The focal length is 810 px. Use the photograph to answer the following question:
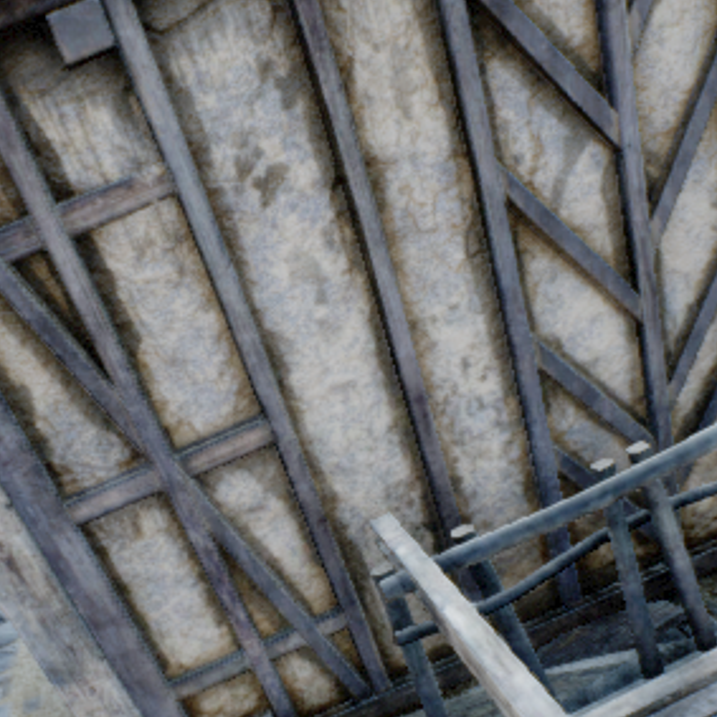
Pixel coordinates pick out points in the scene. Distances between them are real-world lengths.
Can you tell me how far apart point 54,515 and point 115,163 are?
114 cm

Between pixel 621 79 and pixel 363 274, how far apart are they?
38.4 inches

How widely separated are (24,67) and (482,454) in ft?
6.49

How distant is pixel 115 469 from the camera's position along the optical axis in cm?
262

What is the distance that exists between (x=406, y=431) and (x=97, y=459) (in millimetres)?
1092

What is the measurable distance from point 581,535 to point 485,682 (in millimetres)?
1352

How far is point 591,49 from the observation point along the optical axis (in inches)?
107

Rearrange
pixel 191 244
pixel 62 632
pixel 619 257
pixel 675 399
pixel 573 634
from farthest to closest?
pixel 573 634 → pixel 675 399 → pixel 619 257 → pixel 62 632 → pixel 191 244

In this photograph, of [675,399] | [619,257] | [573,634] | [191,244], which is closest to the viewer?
[191,244]

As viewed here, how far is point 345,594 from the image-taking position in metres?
3.05

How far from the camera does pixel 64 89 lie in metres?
2.24

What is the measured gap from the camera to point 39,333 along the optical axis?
238 cm

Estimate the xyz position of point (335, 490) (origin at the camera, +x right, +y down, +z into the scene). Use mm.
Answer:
(-95, 495, 2924)

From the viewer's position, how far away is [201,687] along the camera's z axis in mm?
2992

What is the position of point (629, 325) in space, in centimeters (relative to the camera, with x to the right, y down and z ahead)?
(95, -9, 309)

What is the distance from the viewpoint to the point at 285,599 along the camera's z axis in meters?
2.97

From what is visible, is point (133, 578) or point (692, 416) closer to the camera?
point (133, 578)

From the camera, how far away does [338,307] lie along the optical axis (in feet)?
8.86

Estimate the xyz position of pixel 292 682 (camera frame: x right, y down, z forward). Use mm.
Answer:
(-275, 1333, 3154)

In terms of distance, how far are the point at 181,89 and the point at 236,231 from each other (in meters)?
0.42

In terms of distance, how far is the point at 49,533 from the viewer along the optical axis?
258 cm

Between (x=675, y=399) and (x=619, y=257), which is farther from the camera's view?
(x=675, y=399)
